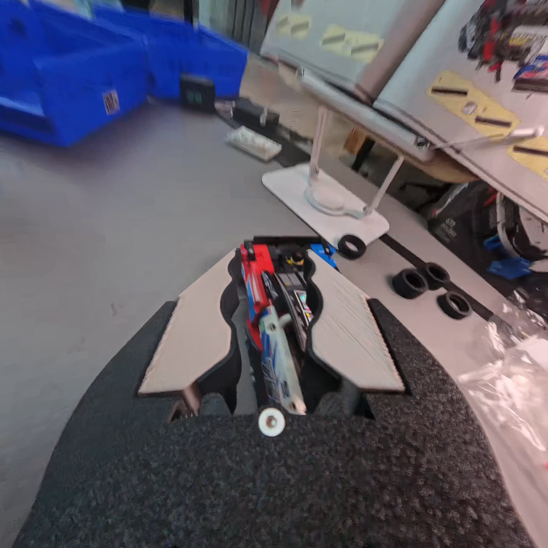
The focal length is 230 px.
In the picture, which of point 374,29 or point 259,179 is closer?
point 374,29

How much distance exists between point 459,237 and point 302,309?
409mm

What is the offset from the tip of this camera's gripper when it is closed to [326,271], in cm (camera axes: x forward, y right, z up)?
(-4.1, 2.6, -1.3)

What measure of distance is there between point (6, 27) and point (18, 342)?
57.3cm

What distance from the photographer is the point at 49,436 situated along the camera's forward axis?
0.526ft

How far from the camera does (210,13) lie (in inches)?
167.69

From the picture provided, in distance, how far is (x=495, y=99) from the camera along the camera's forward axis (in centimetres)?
21.3

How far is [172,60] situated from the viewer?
0.50m

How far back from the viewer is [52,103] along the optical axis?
11.79 inches

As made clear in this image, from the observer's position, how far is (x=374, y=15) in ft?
0.82

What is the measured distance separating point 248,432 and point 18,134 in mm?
516

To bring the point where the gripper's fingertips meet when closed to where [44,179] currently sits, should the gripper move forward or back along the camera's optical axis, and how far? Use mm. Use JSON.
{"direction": "forward", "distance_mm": 143}

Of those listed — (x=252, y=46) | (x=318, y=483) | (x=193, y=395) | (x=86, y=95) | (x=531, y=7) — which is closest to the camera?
(x=318, y=483)

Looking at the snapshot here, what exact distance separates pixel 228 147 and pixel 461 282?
19.88 inches

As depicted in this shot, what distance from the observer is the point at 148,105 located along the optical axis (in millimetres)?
494

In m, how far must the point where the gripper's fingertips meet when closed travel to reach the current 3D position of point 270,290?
0.07

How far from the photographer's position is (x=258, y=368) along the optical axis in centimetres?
21.5

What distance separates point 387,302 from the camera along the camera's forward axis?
1.054ft

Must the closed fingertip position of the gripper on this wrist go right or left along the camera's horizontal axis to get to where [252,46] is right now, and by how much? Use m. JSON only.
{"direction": "left", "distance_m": 0.387}

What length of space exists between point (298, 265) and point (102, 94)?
17.34 inches

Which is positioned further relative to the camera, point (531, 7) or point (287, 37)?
point (287, 37)

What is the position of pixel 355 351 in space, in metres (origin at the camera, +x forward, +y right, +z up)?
(0.072, 0.026, -0.024)

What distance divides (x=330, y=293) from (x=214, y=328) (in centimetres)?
4.9

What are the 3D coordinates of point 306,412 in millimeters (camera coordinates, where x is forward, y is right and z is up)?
(181, 25, -109)

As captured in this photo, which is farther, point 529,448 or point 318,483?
point 529,448

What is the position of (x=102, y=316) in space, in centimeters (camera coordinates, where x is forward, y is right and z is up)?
(21.5, -16.1, -3.9)

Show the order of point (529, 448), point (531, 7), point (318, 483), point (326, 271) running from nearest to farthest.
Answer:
point (318, 483) → point (326, 271) → point (531, 7) → point (529, 448)
